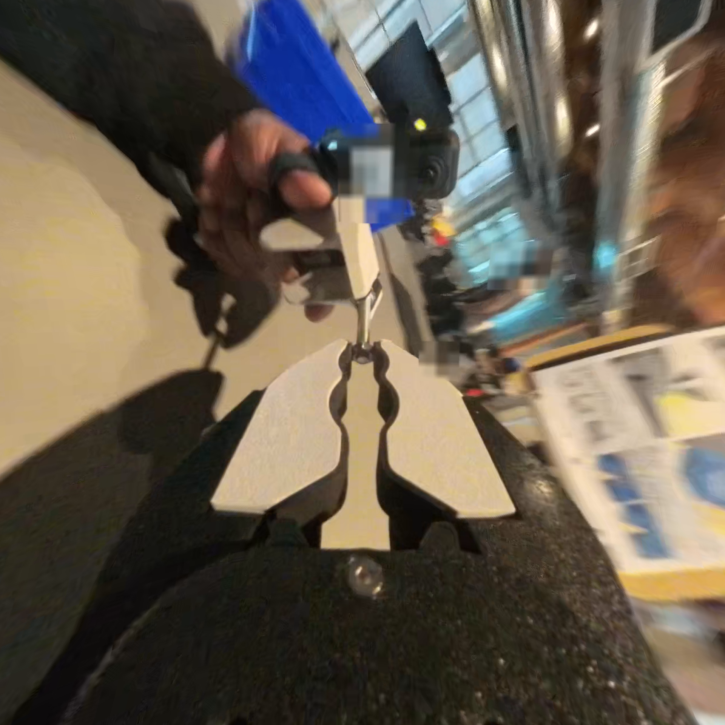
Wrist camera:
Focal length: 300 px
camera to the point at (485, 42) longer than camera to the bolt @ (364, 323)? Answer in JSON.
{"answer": true}

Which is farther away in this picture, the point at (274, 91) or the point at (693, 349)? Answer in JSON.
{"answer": "point at (693, 349)"}

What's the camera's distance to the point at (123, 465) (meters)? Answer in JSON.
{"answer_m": 0.140}

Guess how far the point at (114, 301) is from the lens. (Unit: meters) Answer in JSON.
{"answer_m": 0.166}

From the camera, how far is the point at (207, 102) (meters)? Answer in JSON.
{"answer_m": 0.188}

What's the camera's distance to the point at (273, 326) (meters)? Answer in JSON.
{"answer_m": 0.266}

